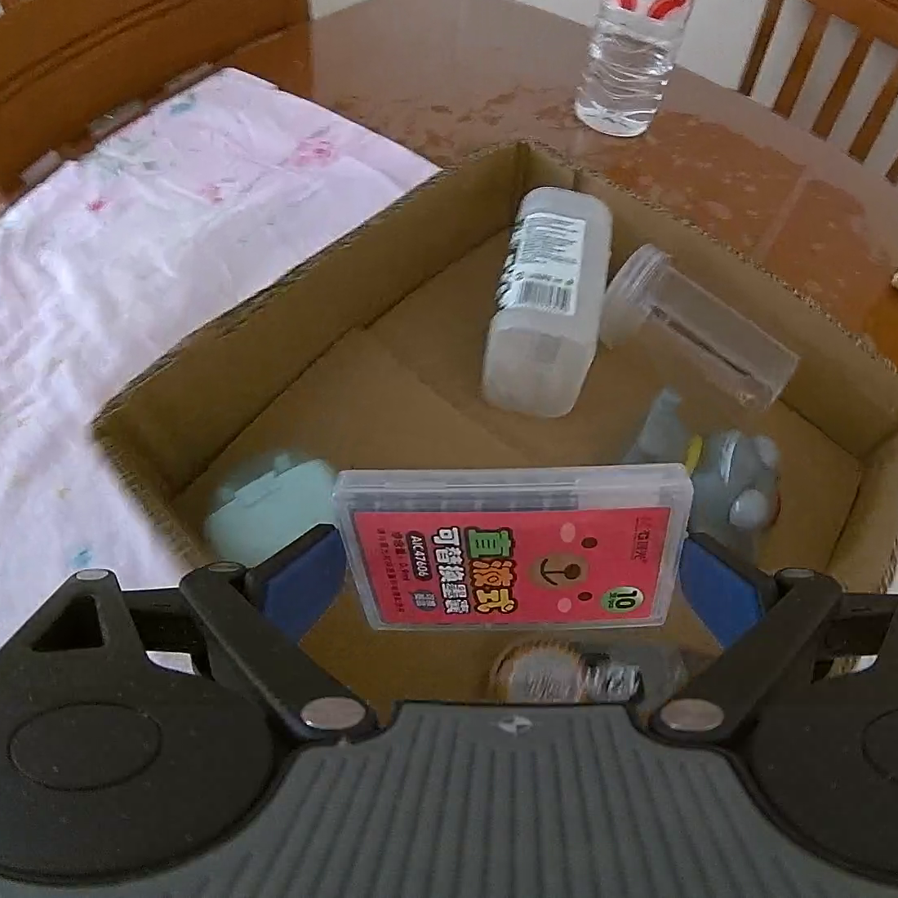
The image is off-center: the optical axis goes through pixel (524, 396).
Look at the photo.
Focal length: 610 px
Give the grey toy's coordinates in the camera frame, in centimetres, with axes x forward, y right, z up.
(21.9, 8.3, -2.7)
Determine the vector, in centimetres, from the camera's origin to the white bottle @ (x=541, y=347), with components along x forward, y right, z up.
(22.8, 1.0, 1.8)
